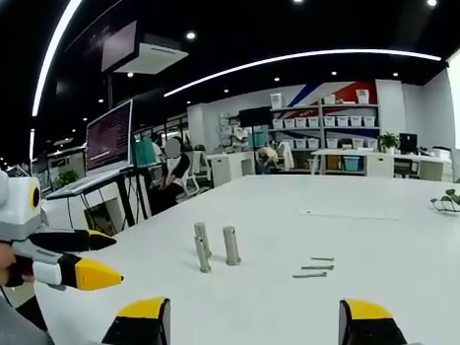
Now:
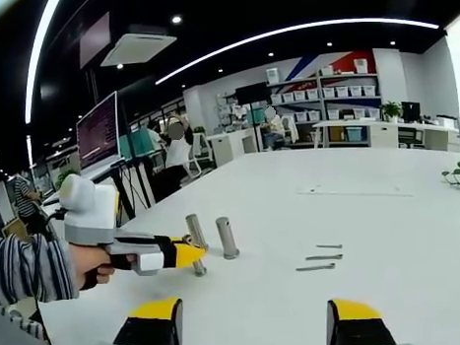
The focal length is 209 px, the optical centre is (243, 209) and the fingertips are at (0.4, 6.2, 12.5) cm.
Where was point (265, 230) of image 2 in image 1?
[264, 243]
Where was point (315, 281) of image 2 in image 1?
[309, 288]
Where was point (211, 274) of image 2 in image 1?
[213, 278]
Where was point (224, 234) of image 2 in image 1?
[229, 241]
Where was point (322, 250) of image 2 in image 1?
[316, 262]
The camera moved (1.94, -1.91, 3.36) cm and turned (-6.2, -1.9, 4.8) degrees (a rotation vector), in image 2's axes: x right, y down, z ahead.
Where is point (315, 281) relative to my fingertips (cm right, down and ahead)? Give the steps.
In image 1: (309, 288)
Lens distortion: large, but it mostly cancels out here
Without the rotation = (309, 288) rotated by (6.2, 1.9, -4.8) degrees = (320, 258)
Parallax in y = 258 - 281 = -23 px
Pixels from centre = 258 - 209 = 49 px
Depth = (focal length * move down - pixels from centre * move ahead) / parallax = (209 * (-1.91) - 49 * 3.36) / (-23) = (-399.19 - 164.64) / (-23) = -563.83 / (-23) = 24.5 cm
Right of the camera ~ 9.2 cm
Down from the camera ~ 9.2 cm
Offset = (right, down, depth) - fingertips = (9.2, 9.2, 24.5) - (0.4, 6.2, 12.5) = (8.8, 3.0, 12.0) cm
Would the fingertips close on that exact spot? no
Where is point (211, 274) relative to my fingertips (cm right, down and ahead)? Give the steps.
In image 1: (213, 278)
Lens distortion: small
Without the rotation = (213, 278) rotated by (6.2, 1.9, -4.8) degrees = (226, 255)
Parallax in y = 255 - 274 = -19 px
Pixels from centre = 255 - 209 = 46 px
Depth = (focal length * move down - pixels from centre * move ahead) / parallax = (209 * (-1.91) - 46 * 3.36) / (-19) = (-399.19 - 154.56) / (-19) = -553.75 / (-19) = 29.1 cm
Right of the camera ~ -4.7 cm
Down from the camera ~ 9.5 cm
Offset = (right, down, depth) - fingertips = (-4.7, 9.5, 29.1) - (0.4, 6.2, 12.5) = (-5.1, 3.3, 16.6) cm
Would the fingertips close on that exact spot? no
